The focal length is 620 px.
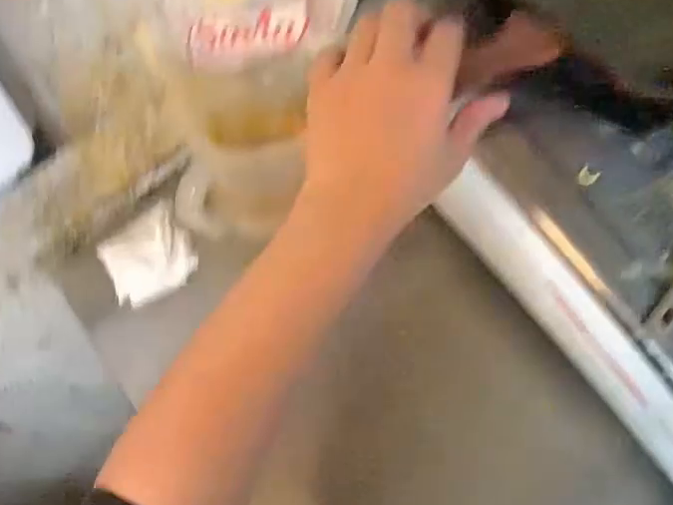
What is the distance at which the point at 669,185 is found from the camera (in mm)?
453

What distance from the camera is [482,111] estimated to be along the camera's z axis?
33.7 cm

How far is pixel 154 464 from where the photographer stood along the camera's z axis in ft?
0.891

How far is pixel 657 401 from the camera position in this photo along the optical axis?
16.46 inches

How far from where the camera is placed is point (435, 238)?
0.580 m

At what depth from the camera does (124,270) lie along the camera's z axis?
0.506 meters

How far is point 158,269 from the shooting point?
1.651 ft

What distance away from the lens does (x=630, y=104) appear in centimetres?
48.0

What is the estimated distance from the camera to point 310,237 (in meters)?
0.296
